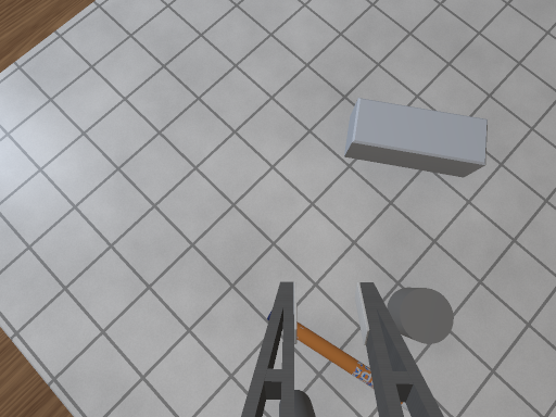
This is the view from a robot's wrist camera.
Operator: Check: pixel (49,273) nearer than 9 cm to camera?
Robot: No
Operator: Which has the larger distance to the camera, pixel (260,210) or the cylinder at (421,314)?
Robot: Pixel (260,210)
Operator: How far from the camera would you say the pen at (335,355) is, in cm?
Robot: 18.2 cm
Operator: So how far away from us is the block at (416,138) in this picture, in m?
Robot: 0.192 m
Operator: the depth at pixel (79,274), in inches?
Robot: 7.8 in
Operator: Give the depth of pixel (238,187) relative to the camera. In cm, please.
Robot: 21.1 cm
